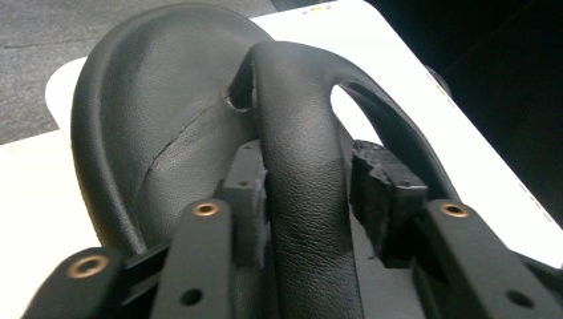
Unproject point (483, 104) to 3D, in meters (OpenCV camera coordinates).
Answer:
(0.761, -0.208, 1.076)

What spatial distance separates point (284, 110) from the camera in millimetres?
96

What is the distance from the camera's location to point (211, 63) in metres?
0.14

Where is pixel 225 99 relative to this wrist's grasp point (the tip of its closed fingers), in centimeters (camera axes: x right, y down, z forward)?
(-3.7, -3.7, 2.8)

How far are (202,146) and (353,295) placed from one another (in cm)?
8.2

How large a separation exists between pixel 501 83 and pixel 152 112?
1249 millimetres

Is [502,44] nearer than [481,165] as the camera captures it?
No

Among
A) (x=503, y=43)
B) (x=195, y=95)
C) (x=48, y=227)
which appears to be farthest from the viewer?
(x=503, y=43)

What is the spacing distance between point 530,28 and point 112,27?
4.712ft

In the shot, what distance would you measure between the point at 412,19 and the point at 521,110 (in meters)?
0.53

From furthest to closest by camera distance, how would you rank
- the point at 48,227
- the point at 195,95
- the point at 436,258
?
the point at 48,227, the point at 195,95, the point at 436,258

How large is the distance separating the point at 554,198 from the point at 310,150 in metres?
1.31

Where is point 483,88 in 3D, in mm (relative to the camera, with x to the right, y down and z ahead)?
(749, -264, 1058)

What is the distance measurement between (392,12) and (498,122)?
616mm

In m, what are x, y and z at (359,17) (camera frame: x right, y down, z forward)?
(0.064, -0.117, 0.236)

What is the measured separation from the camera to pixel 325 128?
9.5cm

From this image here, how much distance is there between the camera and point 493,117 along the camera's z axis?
106.3cm

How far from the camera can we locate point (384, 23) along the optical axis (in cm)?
23.7

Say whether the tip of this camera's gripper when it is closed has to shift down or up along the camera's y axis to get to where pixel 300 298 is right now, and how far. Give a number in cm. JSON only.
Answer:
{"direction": "down", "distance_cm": 3.1}

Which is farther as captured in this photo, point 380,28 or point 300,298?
point 380,28

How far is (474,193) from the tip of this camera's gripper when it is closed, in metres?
0.15

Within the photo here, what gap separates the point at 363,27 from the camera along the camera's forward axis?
0.770 feet

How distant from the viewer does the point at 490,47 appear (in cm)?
100.7

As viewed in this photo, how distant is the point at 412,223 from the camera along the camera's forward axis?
2.91 inches

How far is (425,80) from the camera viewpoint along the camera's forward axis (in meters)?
0.23

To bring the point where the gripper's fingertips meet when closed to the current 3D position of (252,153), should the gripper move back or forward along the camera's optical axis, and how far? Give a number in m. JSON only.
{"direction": "back", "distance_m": 0.020}

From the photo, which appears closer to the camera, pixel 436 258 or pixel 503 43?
pixel 436 258
